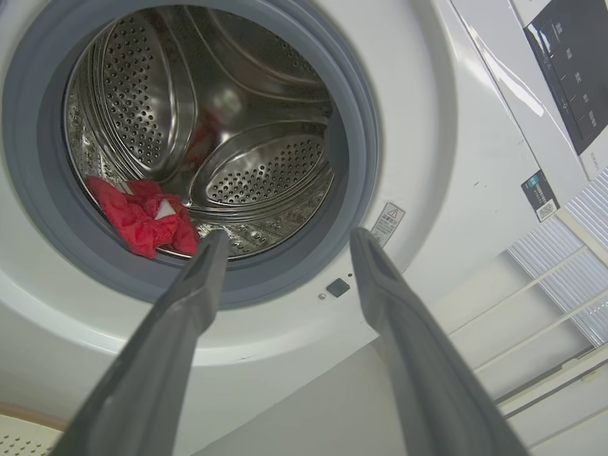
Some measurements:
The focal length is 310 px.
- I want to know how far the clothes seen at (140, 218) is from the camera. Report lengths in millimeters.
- 405 mm or so.
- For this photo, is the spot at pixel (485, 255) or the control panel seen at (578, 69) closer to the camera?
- The control panel seen at (578, 69) is nearer the lens.
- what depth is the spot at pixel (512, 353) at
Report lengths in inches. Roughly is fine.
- The spot at pixel (512, 353) sits about 92 in away.
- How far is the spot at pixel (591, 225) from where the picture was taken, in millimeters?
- Roughly 2031 mm.
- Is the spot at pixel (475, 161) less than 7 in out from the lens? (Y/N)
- N.
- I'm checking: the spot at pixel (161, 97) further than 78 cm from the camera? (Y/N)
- N.
